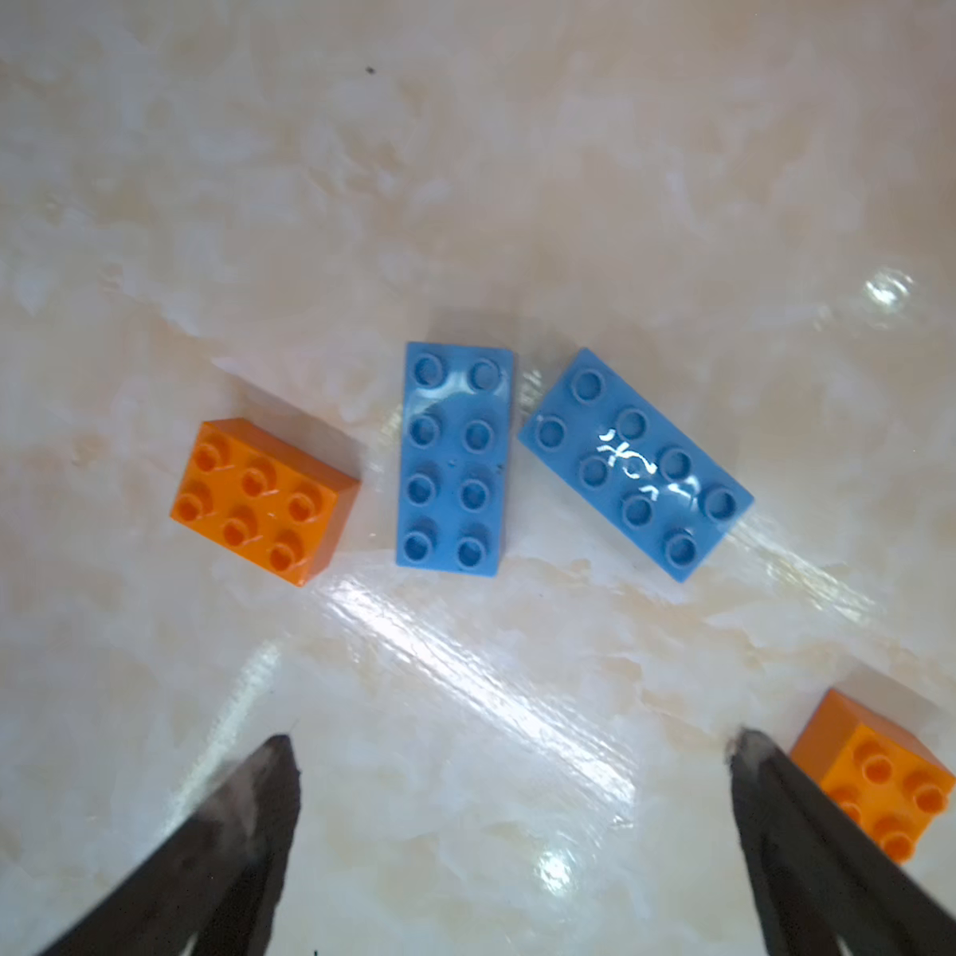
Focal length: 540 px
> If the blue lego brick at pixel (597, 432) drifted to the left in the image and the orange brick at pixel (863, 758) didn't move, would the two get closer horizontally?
no
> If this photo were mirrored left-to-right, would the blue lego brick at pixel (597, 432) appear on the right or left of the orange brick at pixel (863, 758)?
right
